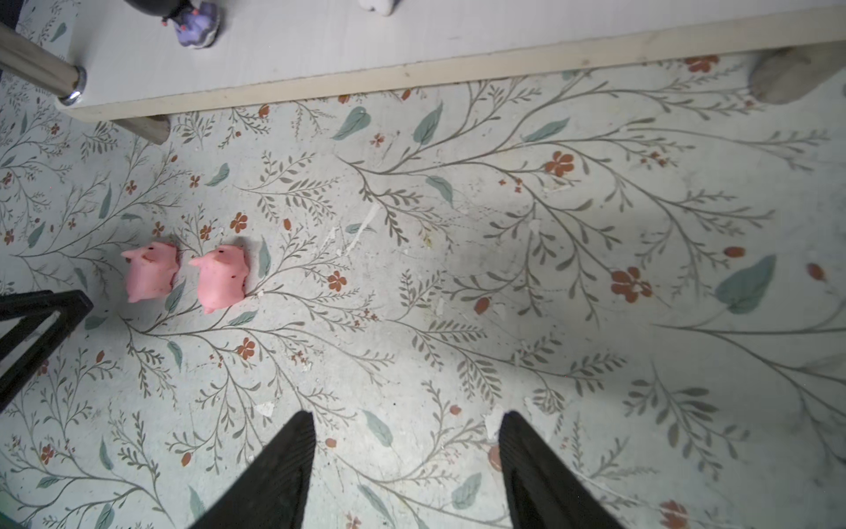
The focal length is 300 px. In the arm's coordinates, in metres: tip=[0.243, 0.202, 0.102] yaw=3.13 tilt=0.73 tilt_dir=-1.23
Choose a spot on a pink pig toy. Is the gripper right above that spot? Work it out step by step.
Pink pig toy: pixel (224, 269)
Going straight down, the gripper lands at: (449, 378)
Error right in the image ≈ -0.156 m
Error up in the image ≈ 0.068 m
Image right, in the arm's axes = (cos(yaw), sin(yaw)) = (cos(3.13), sin(3.13)) = (-1.000, 0.012)
Image up, in the arm's axes = (-sin(yaw), cos(yaw)) = (-0.012, -1.000)
Move = error right × image right + error up × image up = -0.156 × (-1.000, 0.012) + 0.068 × (-0.012, -1.000) = (0.155, -0.070) m
Target = tip + move = (0.243, 0.202) + (0.155, -0.070) = (0.398, 0.132) m
Length of the move = √(0.155² + (-0.070)²) = 0.170 m
Lined up (within 0.02 m)? 0.170 ≥ 0.02, so no
